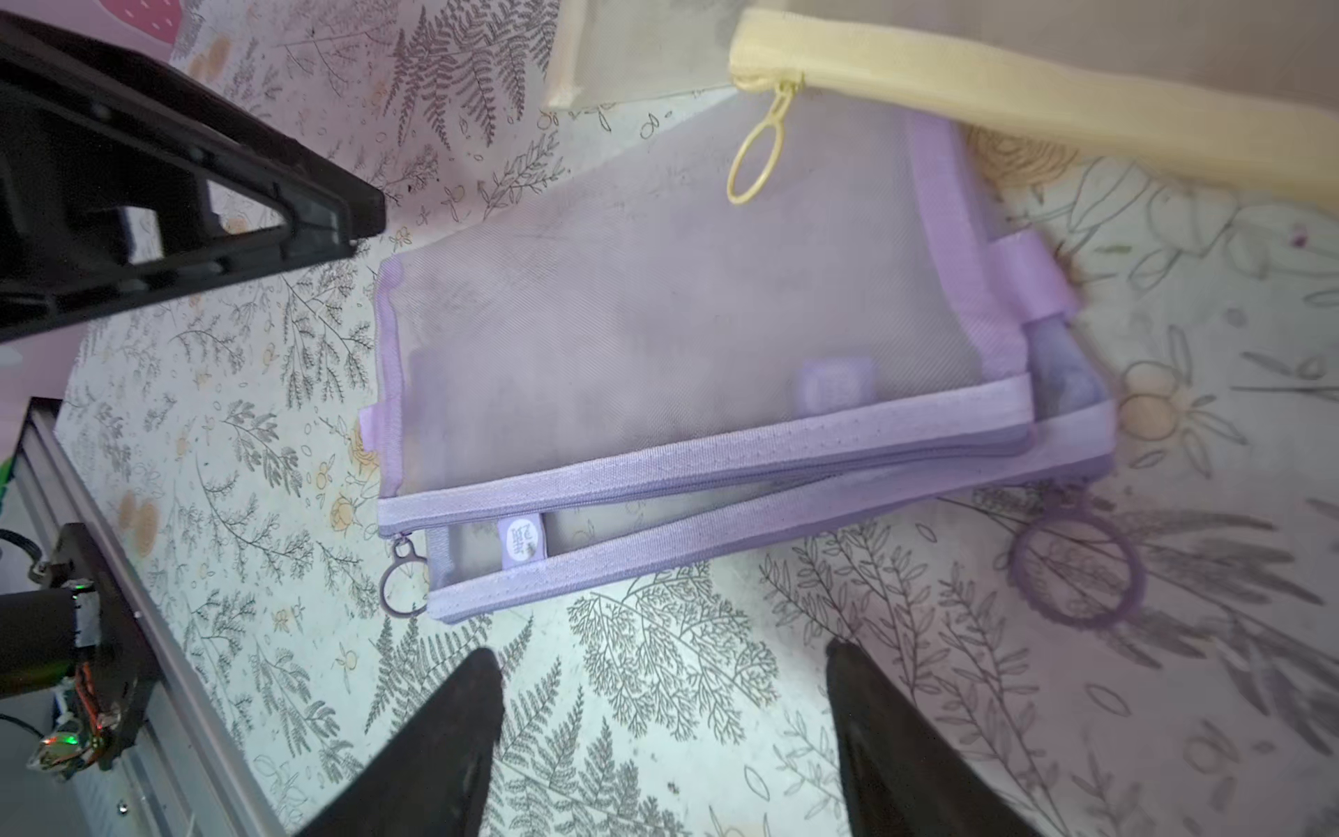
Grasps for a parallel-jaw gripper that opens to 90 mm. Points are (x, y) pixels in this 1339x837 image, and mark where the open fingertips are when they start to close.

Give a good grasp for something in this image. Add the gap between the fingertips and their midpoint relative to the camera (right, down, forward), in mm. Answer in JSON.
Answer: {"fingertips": [[607, 432], [644, 605]], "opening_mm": 58, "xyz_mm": [-13, 35, 167]}

